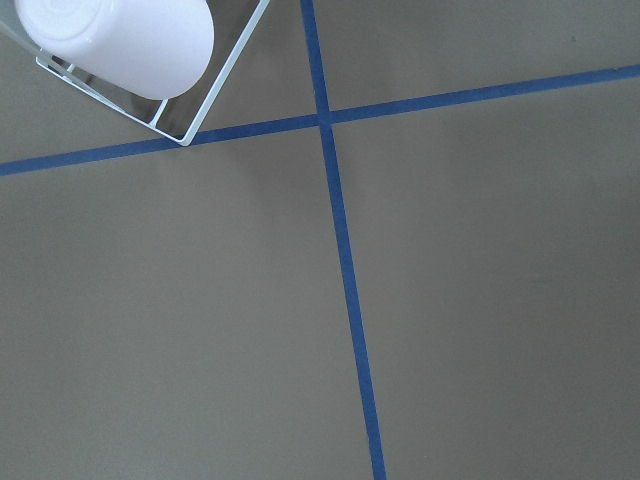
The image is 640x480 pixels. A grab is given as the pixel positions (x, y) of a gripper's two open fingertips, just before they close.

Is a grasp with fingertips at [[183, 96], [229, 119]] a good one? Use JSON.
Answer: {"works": true}

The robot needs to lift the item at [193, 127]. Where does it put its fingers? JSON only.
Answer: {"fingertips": [[203, 79], [231, 97]]}

